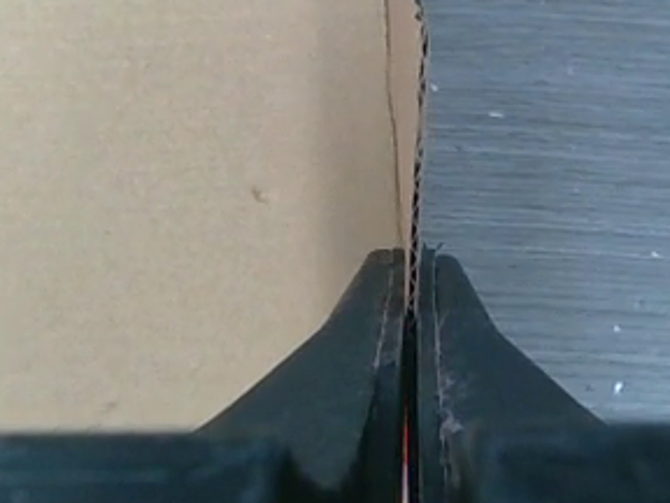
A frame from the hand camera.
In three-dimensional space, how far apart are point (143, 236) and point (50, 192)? Looks like 2.2 cm.
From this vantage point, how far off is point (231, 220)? About 17.6 cm from the camera.
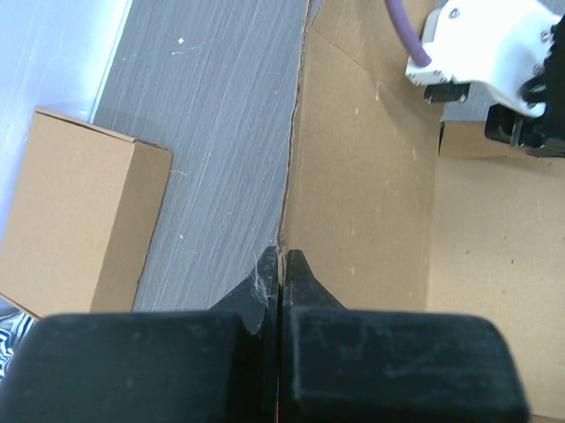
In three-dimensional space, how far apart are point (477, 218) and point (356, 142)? Looks like 19.8 cm.
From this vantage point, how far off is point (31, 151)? About 45.1 cm from the camera.
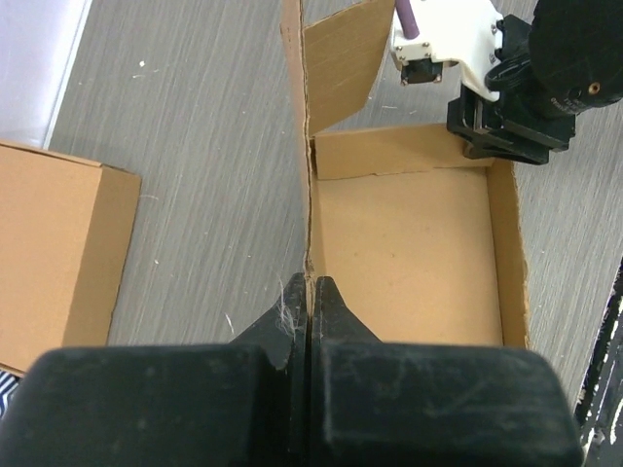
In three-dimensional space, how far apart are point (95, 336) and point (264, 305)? Looks like 21.6 cm.
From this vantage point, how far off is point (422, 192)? About 39.8 cm from the camera.
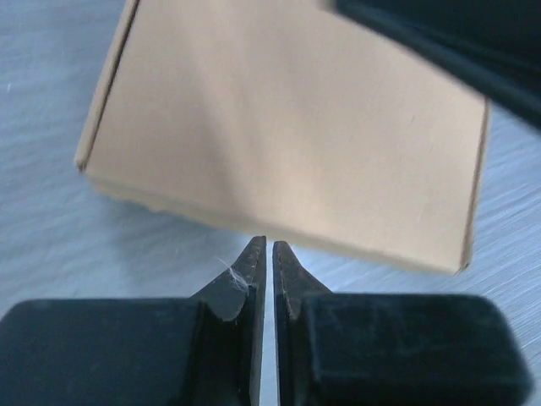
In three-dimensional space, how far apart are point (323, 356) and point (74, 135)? Looks like 23.6 cm.
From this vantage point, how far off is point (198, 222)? About 24.0 cm from the camera.
